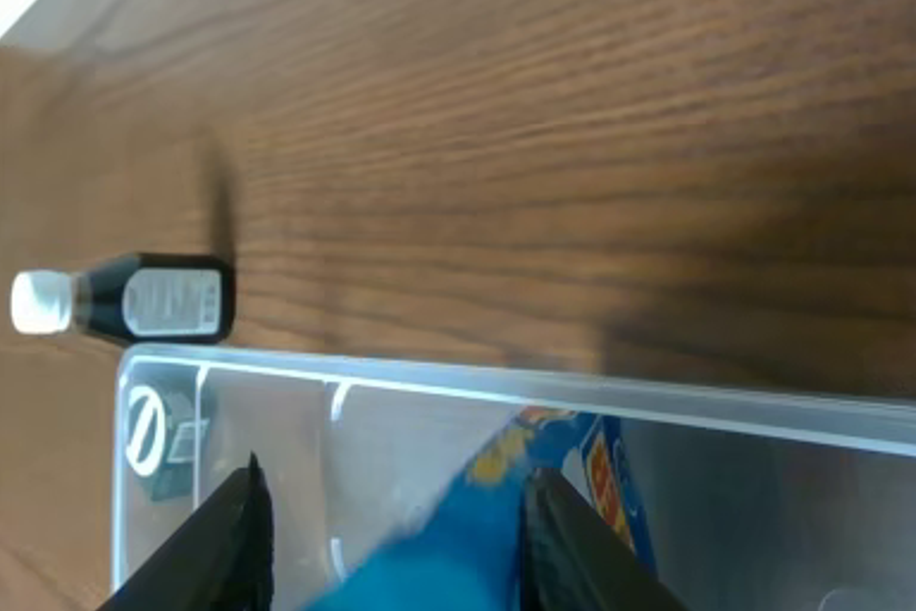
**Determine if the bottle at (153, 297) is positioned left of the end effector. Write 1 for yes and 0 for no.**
1

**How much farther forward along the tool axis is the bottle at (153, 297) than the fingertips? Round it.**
0.28 m

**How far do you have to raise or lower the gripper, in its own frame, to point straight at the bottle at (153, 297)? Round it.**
down by 0.12 m

